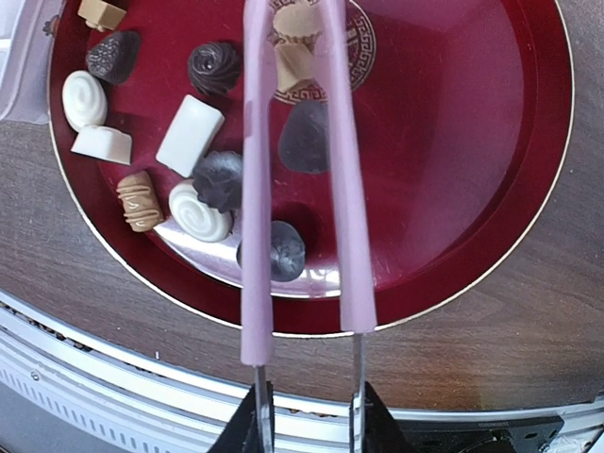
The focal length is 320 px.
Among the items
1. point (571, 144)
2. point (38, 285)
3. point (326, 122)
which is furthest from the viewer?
point (38, 285)

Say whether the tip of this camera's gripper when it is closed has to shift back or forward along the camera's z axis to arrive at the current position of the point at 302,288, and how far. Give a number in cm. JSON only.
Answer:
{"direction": "forward", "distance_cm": 8.4}

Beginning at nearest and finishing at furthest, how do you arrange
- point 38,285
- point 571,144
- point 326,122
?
point 326,122 → point 571,144 → point 38,285

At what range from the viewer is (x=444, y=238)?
0.559 feet

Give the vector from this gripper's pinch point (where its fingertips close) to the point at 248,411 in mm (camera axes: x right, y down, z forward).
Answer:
(-17, -6, -19)

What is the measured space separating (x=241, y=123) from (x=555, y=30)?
0.192 metres

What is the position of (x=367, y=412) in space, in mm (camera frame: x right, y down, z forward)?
(16, 48, 71)

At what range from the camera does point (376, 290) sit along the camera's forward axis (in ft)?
0.575

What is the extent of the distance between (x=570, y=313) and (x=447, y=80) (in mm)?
198

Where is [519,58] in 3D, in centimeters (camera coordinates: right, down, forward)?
(12.9, -10.1, 14.6)

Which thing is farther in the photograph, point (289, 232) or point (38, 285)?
point (38, 285)

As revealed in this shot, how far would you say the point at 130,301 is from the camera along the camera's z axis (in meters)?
0.185

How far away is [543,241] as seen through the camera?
17.2cm

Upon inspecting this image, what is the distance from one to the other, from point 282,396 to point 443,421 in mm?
128

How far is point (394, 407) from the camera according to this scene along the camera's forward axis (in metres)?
0.200

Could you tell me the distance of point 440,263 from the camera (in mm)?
171

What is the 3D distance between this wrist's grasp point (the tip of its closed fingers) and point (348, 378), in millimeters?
115

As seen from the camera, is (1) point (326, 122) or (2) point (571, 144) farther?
(2) point (571, 144)

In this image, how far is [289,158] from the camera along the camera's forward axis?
0.143m

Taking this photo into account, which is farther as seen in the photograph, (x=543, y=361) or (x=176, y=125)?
(x=543, y=361)

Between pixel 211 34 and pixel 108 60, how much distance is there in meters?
0.060

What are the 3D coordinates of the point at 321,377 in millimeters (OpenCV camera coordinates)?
(9, 100, 194)

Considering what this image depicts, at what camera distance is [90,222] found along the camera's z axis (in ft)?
0.478

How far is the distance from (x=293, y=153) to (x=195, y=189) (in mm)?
50

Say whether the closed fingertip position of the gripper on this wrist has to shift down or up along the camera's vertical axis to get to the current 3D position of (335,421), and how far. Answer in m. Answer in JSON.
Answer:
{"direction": "down", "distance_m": 0.090}

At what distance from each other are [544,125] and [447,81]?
0.065 metres

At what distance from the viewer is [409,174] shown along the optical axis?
6.43 inches
